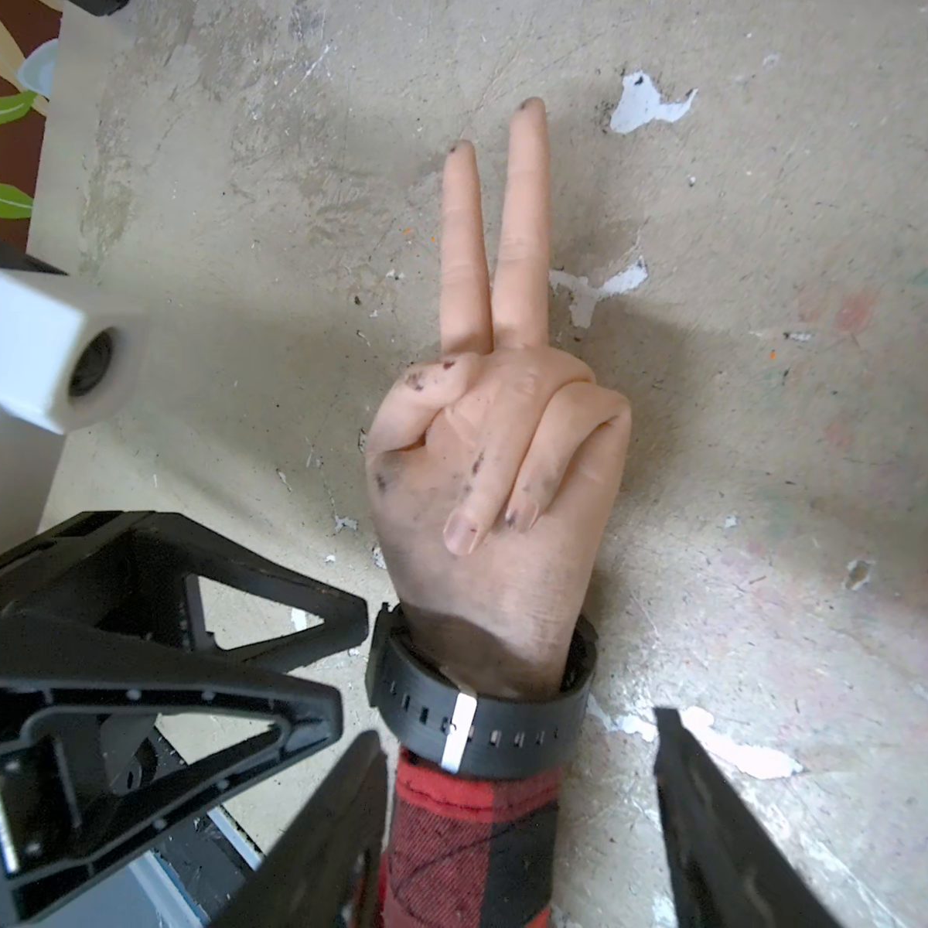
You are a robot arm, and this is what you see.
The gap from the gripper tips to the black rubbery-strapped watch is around six centimetres.
